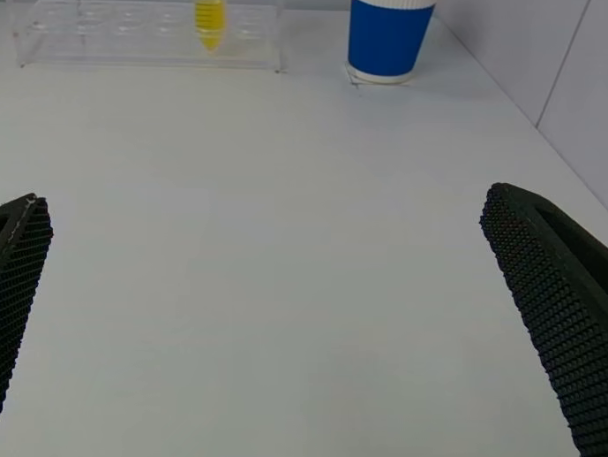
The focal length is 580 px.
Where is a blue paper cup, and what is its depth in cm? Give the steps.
Position in the image: (392, 1)
Opposite edges: (350, 17), (428, 22)
Size in the image = √((428 - 350)² + (22 - 17)²) = 78 px
Physical size ≈ 6.3 cm
Depth = focal length · physical size / size in the image = 580 · 6.3 / 78 = 46.8 cm
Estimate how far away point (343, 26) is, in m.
0.611
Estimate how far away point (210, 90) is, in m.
0.482
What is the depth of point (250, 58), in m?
0.530
